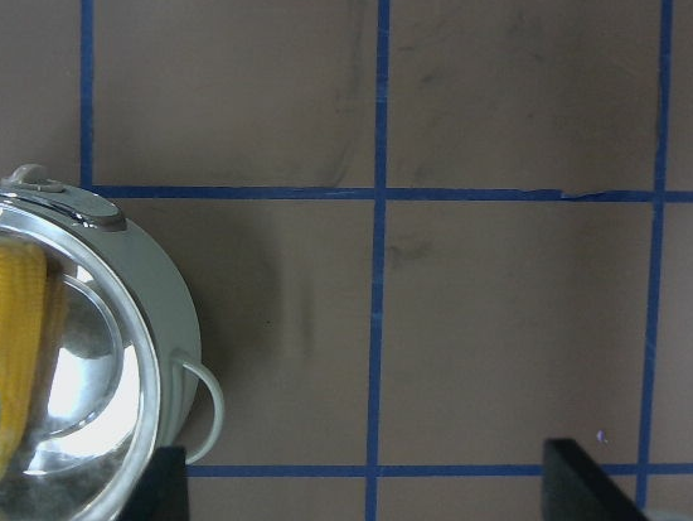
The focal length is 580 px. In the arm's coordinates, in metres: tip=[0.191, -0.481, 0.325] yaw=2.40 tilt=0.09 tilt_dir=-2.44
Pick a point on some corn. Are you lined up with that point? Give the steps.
Corn: at (4, 294)
Where the gripper would land: (328, 305)
Error right in the picture ≈ -0.220 m
Error up in the picture ≈ 0.022 m
Picture right, in the arm's axes = (cos(yaw), sin(yaw)) = (cos(2.40), sin(2.40)) = (-0.737, 0.675)
Picture up, in the arm's axes = (-sin(yaw), cos(yaw)) = (-0.675, -0.737)
Move = error right · picture right + error up · picture up = -0.220 · (-0.737, 0.675) + 0.022 · (-0.675, -0.737) = (0.147, -0.165) m
Goal = tip + move = (0.191, -0.481) + (0.147, -0.165) = (0.338, -0.646) m
Length of the move = √(0.147² + (-0.165)²) = 0.221 m
Lined up (within 0.02 m)? 0.221 ≥ 0.02, so no
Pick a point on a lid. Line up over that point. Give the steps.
Lid: at (34, 363)
Where the gripper would land: (328, 305)
Error right in the picture ≈ -0.210 m
Error up in the picture ≈ -0.028 m
Picture right, in the arm's axes = (cos(yaw), sin(yaw)) = (cos(2.40), sin(2.40)) = (-0.737, 0.675)
Picture up, in the arm's axes = (-sin(yaw), cos(yaw)) = (-0.675, -0.737)
Move = error right · picture right + error up · picture up = -0.210 · (-0.737, 0.675) + (-0.028) · (-0.675, -0.737) = (0.174, -0.121) m
Goal = tip + move = (0.191, -0.481) + (0.174, -0.121) = (0.365, -0.602) m
Length of the move = √(0.174² + (-0.121)²) = 0.212 m
Lined up before the move (within 0.02 m)? 0.212 ≥ 0.02, so no
